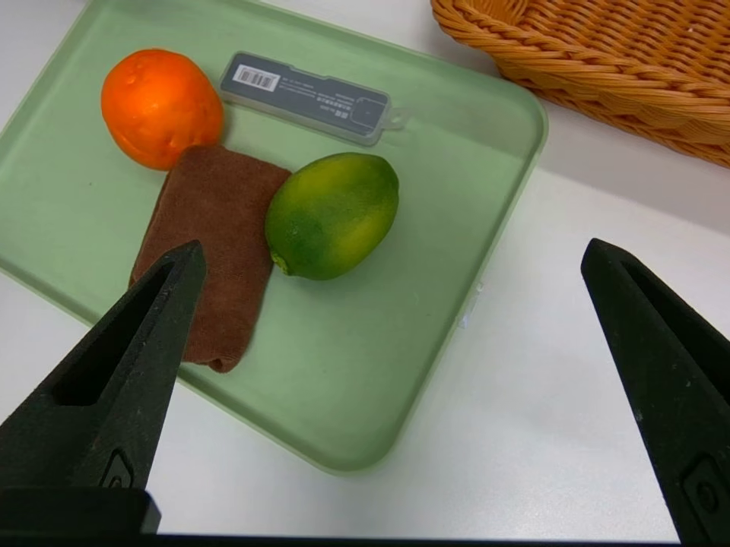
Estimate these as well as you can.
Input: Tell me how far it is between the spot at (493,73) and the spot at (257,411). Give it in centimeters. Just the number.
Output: 27.5
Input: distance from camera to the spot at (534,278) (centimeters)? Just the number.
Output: 30.4
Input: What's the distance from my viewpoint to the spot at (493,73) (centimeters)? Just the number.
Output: 34.3
